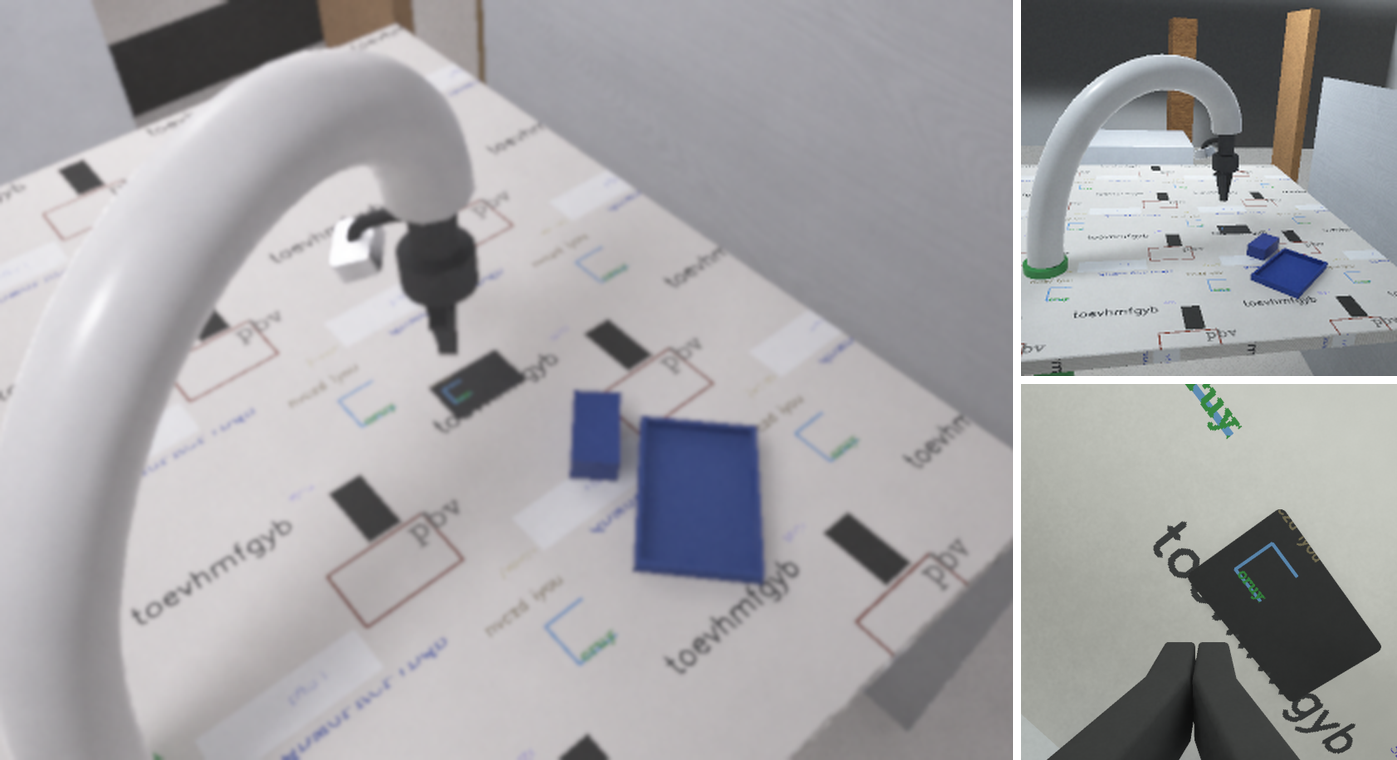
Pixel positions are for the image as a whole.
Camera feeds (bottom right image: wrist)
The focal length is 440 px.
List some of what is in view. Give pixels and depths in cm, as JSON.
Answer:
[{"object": "card", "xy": [1284, 606], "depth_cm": 20.4}]

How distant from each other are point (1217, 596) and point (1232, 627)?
0.017 meters

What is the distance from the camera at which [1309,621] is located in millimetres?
205

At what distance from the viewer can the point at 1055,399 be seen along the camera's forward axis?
18.1cm

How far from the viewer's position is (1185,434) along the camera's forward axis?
0.182 metres

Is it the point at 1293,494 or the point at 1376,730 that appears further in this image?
the point at 1376,730

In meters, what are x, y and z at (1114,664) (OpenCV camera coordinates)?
(-0.047, 0.047, 0.221)

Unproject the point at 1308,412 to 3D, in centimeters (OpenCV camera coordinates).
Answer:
(4.0, -6.4, 17.6)

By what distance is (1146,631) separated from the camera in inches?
8.42

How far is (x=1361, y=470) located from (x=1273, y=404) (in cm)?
4.6

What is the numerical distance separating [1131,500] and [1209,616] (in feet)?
0.211

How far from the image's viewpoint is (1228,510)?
0.191 meters

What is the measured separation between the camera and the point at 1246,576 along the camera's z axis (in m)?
0.200

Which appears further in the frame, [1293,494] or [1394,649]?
[1394,649]

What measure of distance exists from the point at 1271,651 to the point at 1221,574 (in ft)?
0.153

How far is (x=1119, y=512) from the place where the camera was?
195mm

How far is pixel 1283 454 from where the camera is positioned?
182 millimetres
